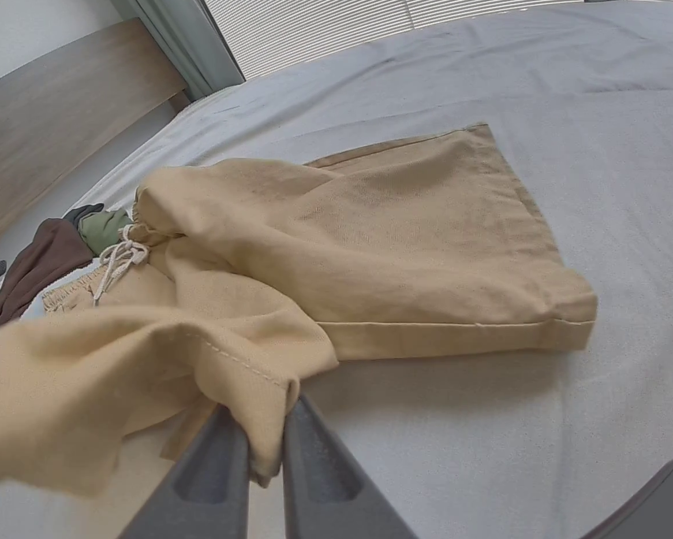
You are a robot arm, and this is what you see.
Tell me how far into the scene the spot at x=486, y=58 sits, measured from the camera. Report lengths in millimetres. roughly 403 millimetres
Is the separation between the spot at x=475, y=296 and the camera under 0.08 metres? no
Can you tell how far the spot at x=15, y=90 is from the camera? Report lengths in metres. roughly 0.451 metres
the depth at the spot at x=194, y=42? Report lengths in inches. roughly 34.1 inches
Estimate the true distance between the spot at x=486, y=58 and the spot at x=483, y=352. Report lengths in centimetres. roughly 48.9 centimetres
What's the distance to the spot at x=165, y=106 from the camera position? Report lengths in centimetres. roughly 99.7 centimetres
